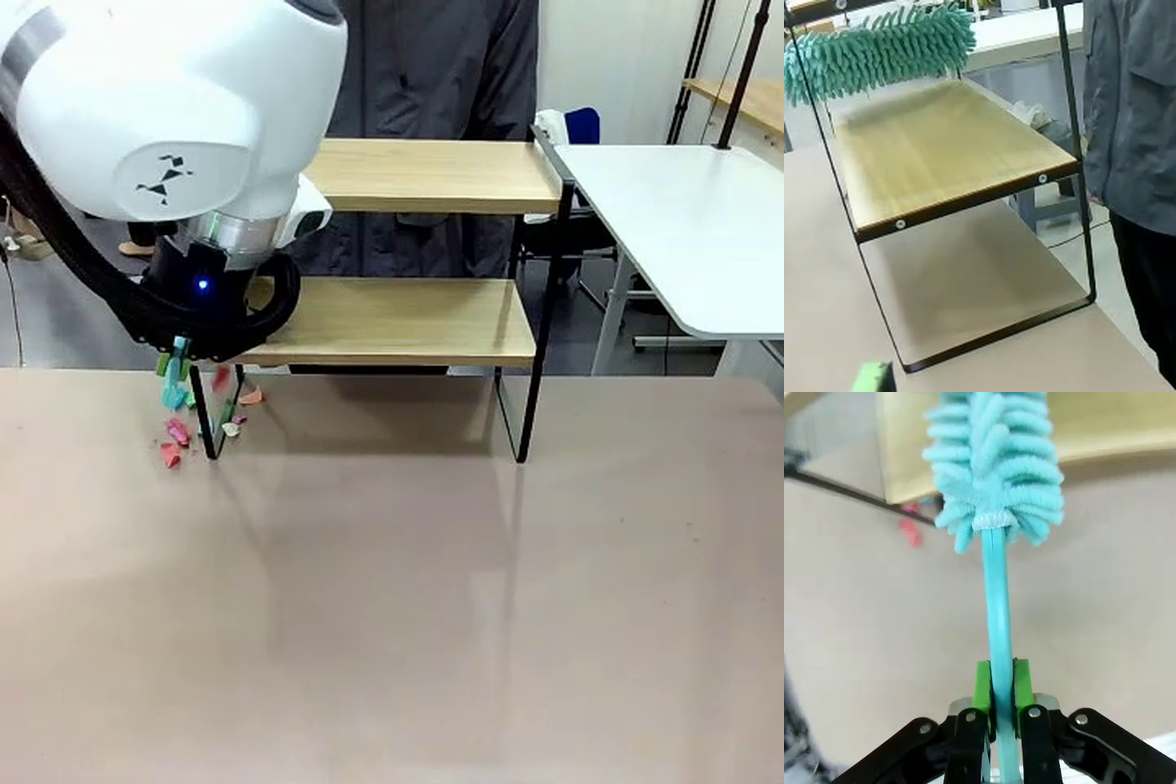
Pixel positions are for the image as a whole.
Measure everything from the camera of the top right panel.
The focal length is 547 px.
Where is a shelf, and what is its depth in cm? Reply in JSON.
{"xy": [944, 145], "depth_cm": 56.6}
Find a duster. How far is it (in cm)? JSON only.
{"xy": [874, 53], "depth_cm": 73.0}
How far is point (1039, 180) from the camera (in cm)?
47.2
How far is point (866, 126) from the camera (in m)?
0.66
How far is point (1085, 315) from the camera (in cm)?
54.2
